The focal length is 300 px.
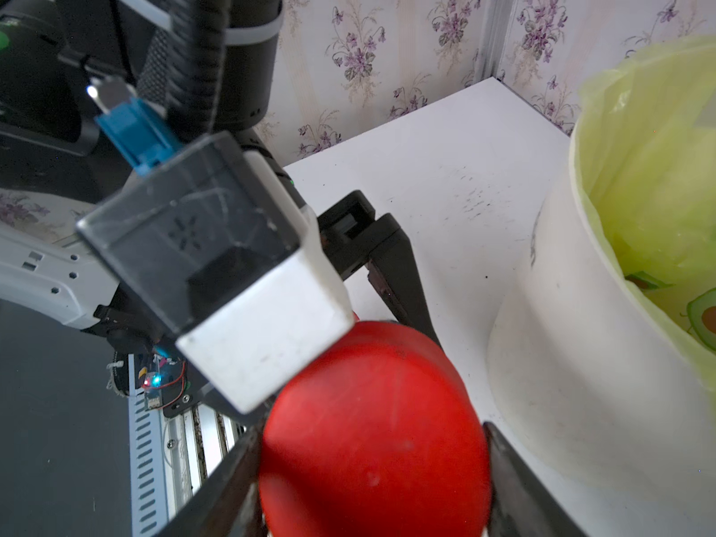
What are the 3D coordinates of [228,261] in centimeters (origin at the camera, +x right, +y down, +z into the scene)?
(-2.7, -0.1, 6.4)

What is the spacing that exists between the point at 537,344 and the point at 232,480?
8.05 inches

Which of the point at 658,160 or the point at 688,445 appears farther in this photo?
the point at 658,160

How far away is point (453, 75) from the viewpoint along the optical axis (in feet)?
2.300

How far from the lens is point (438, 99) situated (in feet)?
2.404

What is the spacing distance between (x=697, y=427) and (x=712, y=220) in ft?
0.753

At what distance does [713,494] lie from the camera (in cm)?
11.7

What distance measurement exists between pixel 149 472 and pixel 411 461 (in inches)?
17.91

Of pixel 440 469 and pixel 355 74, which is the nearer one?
pixel 440 469

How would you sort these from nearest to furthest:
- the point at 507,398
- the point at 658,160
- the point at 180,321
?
1. the point at 180,321
2. the point at 658,160
3. the point at 507,398

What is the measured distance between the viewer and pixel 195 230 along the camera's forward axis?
63 mm

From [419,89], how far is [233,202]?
0.755m

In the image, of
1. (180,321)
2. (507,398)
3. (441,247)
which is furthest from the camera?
(441,247)

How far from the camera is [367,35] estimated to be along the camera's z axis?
0.570 metres

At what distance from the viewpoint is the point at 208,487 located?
2.81 inches

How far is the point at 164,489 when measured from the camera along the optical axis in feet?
1.247

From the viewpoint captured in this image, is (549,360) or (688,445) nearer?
(688,445)

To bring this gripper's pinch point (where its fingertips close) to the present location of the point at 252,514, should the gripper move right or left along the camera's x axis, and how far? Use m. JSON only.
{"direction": "left", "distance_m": 0.036}

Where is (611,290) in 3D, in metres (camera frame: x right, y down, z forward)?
(0.107, 0.009, 0.121)

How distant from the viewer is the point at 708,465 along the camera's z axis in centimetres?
10.7

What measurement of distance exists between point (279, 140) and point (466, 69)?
468 millimetres

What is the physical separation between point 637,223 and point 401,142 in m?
0.438

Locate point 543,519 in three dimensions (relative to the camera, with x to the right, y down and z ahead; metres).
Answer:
(0.038, 0.048, 0.060)

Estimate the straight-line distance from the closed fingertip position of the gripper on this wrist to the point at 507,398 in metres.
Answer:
0.278

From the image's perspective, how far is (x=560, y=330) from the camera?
170 mm

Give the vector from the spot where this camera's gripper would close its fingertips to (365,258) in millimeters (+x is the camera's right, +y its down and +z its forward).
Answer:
(-2, -54, 48)

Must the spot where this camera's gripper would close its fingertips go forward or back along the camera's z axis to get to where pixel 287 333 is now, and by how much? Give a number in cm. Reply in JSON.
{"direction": "back", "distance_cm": 2.6}
